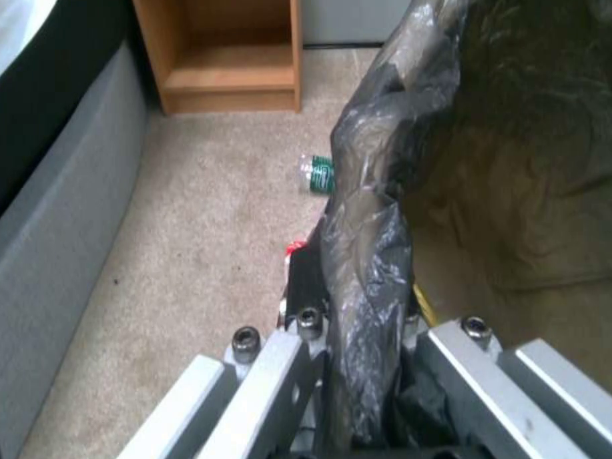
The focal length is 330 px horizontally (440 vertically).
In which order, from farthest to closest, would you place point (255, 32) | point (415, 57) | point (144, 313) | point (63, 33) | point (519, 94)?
point (255, 32) > point (144, 313) > point (63, 33) > point (519, 94) > point (415, 57)

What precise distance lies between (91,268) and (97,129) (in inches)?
8.65

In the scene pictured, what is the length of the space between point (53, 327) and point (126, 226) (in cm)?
24.8

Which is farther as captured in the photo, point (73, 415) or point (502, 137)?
point (73, 415)

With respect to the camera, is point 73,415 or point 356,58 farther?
point 356,58

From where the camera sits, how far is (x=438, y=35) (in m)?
0.136

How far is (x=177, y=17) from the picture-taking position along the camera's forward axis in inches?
40.53

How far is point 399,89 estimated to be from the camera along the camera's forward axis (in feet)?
0.433

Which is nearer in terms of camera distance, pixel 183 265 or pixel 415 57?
pixel 415 57

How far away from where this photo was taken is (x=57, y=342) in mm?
583

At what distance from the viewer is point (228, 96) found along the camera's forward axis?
0.981m

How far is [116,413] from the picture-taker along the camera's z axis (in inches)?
21.58

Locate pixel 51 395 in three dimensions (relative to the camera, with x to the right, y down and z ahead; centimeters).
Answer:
(-43.6, 21.4, 56.8)

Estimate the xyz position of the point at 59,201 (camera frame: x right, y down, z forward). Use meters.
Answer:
(-0.429, -0.037, 0.577)

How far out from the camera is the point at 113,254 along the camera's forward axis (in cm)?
73.8

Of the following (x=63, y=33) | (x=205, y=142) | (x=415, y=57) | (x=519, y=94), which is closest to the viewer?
(x=415, y=57)

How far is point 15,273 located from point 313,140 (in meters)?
0.667

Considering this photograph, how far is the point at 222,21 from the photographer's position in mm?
1141

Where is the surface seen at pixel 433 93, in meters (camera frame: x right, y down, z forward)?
(0.052, -0.041, 0.132)

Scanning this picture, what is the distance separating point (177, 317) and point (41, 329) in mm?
210

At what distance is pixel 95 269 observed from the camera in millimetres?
690

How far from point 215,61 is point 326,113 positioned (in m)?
0.372

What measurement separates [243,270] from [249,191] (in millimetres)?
188
